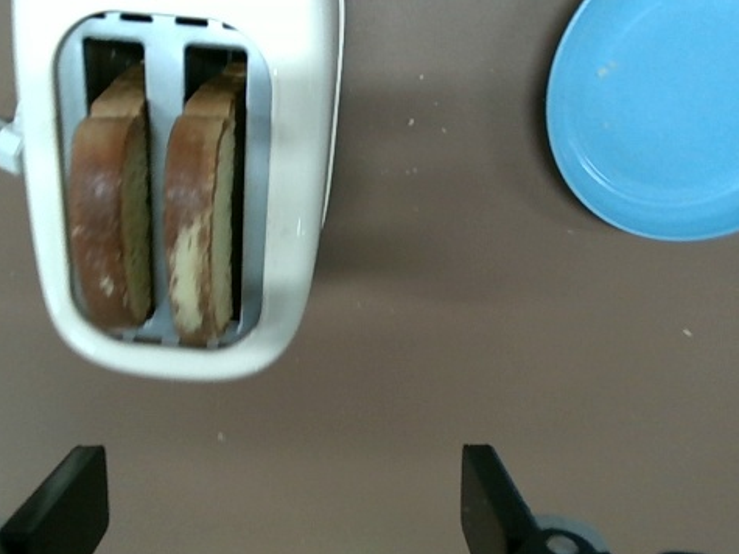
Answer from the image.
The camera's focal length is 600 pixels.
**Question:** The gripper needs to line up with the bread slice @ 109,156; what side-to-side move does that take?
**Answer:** Maybe 70mm to the left.

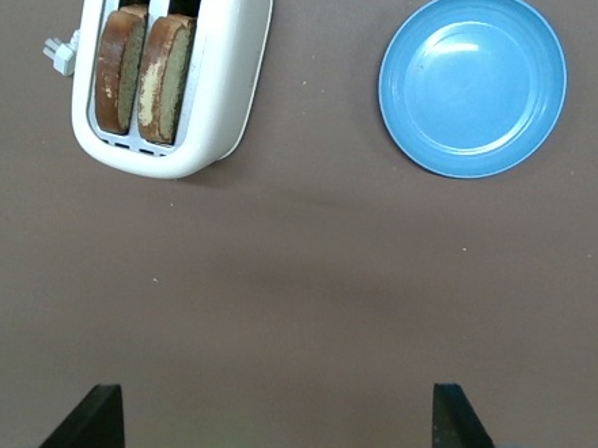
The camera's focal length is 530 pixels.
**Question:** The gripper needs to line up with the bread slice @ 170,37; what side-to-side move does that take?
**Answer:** Maybe 100mm to the left.

